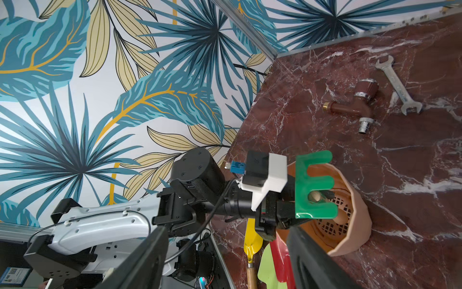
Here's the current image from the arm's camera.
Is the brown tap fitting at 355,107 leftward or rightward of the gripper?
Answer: right
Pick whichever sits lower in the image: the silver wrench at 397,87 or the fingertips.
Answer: the fingertips
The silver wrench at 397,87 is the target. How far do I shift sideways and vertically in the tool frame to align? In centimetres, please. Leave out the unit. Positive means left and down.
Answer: [-33.0, -3.5]
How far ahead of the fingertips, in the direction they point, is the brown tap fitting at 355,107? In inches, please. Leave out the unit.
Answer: 11.1
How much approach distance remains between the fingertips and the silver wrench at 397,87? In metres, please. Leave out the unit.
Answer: 0.267
